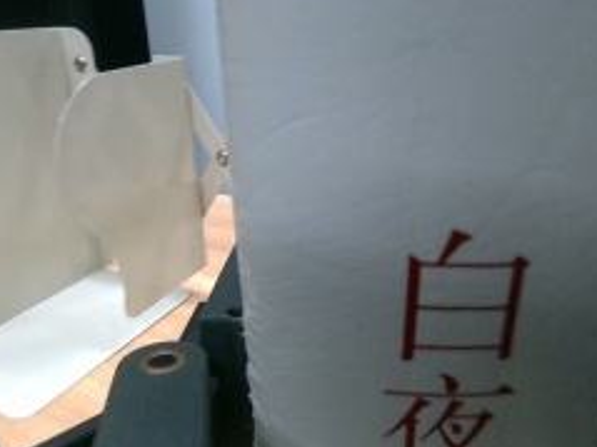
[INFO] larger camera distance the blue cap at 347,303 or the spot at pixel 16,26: Can't see any blue cap.
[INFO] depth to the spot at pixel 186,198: 34.7 cm.
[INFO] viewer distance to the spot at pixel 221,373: 7.9 cm.
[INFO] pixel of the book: 463,188
